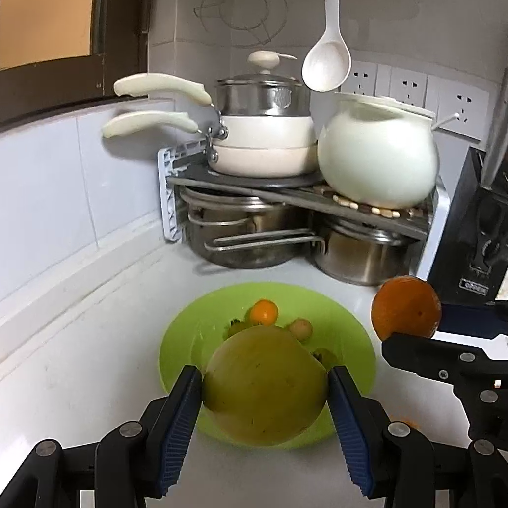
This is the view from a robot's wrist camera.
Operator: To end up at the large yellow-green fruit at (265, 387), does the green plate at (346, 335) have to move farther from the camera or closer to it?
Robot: closer
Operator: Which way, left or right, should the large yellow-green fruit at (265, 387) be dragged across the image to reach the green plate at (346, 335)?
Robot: right
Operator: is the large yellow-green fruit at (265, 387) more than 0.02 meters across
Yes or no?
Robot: yes
